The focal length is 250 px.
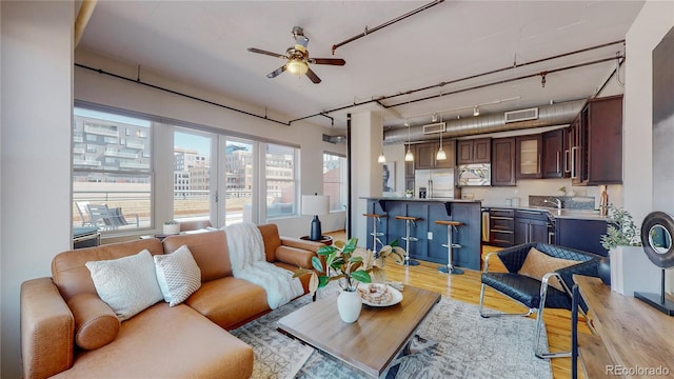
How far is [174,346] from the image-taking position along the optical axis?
4.39 ft

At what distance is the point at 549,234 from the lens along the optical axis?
164 inches

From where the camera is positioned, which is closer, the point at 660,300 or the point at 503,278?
the point at 660,300

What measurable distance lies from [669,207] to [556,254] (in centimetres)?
113

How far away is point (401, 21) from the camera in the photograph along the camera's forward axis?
2.48 m

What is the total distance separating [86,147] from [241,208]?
245cm

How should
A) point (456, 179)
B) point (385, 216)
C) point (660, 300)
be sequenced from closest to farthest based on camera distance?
point (660, 300)
point (385, 216)
point (456, 179)

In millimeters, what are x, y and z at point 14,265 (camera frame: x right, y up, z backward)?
(-2080, -492, -1632)

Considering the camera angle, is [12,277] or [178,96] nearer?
[12,277]

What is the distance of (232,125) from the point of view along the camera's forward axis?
4.79 metres

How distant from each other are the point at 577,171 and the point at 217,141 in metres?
5.75

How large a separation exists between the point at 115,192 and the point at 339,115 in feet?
13.7

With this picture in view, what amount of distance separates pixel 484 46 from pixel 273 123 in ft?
13.3

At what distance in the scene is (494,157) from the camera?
18.9 ft

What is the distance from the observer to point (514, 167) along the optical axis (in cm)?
552

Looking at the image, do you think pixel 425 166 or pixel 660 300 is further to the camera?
pixel 425 166

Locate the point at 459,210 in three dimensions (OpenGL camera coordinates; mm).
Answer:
(2012, -337, -4152)

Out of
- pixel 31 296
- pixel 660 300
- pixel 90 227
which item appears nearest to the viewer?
pixel 660 300

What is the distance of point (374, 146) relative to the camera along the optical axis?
539cm

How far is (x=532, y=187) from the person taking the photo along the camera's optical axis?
556cm

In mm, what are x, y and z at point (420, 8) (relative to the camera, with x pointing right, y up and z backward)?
(740, 1597, -2238)

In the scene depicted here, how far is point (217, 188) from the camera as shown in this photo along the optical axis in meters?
4.71

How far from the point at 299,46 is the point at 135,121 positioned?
2.86m
